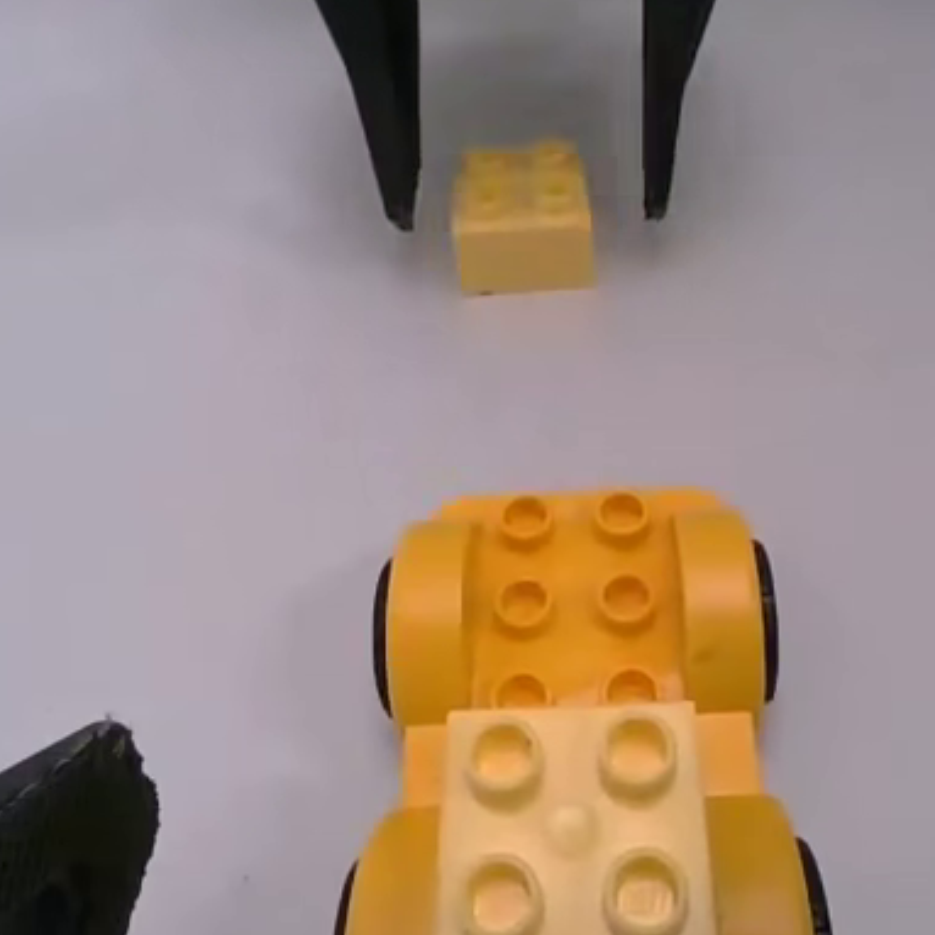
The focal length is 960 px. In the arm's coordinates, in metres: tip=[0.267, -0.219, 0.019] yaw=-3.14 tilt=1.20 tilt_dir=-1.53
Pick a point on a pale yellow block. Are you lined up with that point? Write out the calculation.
Pale yellow block: pixel (574, 870)
Spot straight below the gripper: (621, 852)
Gap right in the picture ≈ -0.006 m
Gap up in the picture ≈ -0.002 m
Picture right, in the arm's axes = (cos(yaw), sin(yaw)) = (cos(-3.14), sin(-3.14)) = (-1.000, -0.002)
Picture up, in the arm's axes = (-sin(yaw), cos(yaw)) = (0.002, -1.000)
Move = gap right × picture right + gap up × picture up = -0.006 × (-1.000, -0.002) + (-0.002) × (0.002, -1.000) = (0.006, 0.002) m
New position = tip + move = (0.267, -0.219) + (0.006, 0.002) = (0.273, -0.217) m
Distance to move = √(0.006² + 0.002²) = 0.006 m
Lined up (within 0.02 m)? 0.006 < 0.02, so yes
